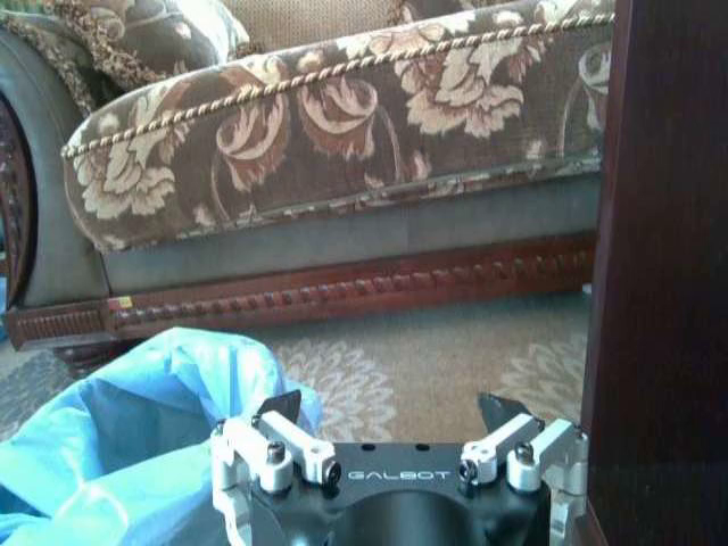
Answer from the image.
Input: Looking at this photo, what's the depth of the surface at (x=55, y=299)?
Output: 32.9 inches.
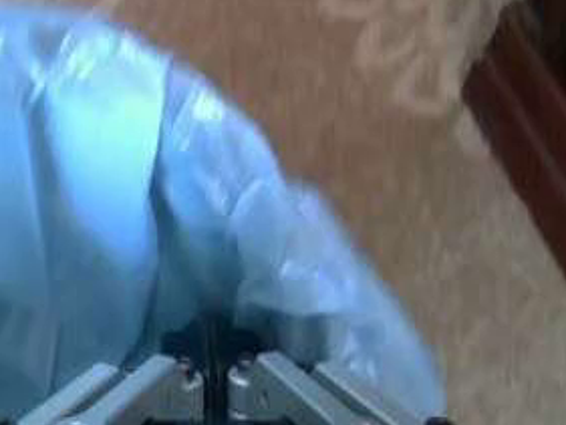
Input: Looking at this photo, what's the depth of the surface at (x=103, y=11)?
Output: 19.9 inches.
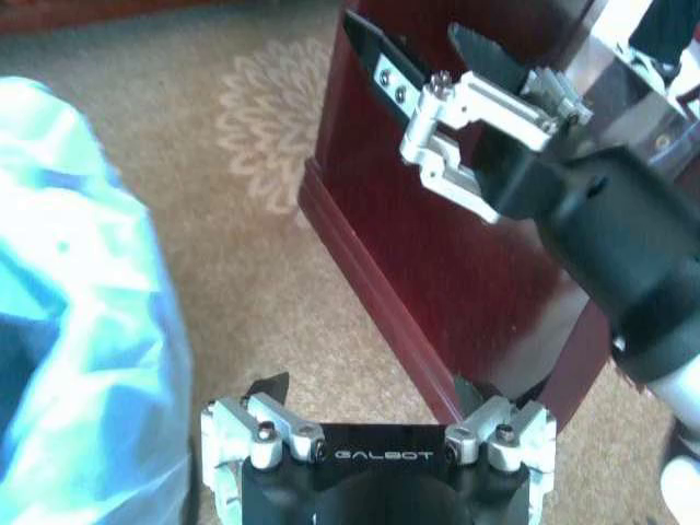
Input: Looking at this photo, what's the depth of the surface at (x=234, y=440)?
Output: 5.0 inches.
